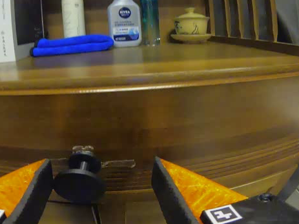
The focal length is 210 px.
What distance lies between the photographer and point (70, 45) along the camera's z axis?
1.007ft

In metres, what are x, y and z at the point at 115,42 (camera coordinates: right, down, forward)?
(-0.061, -0.145, 0.366)

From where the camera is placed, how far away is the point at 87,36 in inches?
12.34

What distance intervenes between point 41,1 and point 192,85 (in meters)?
0.443

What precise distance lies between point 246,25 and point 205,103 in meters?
0.281

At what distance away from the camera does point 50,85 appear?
14.1cm

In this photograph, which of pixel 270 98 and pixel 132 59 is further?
pixel 132 59

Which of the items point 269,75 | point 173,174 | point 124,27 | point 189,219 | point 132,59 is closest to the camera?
point 189,219

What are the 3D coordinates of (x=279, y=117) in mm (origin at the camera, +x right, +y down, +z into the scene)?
(133, 12, 187)

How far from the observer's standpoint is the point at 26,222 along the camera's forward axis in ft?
0.250

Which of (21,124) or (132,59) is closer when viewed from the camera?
(21,124)

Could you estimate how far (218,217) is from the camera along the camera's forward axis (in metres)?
0.075

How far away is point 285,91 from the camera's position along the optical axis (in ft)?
0.573

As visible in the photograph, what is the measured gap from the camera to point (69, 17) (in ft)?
1.086

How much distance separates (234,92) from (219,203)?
10.2cm

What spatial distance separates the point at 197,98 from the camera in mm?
158

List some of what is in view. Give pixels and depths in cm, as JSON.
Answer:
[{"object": "white-and-blue pump bottle", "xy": [124, 18], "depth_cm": 34.4}, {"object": "small lidded cup", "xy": [191, 22], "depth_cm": 38.2}, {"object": "slim teal bottle", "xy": [149, 12], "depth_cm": 36.1}, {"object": "folded blue cloth", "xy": [72, 45], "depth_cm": 30.8}, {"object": "desk", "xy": [140, 71], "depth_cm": 16.1}, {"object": "white pump bottle", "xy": [73, 5], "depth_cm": 32.2}]

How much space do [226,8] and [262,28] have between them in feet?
0.396
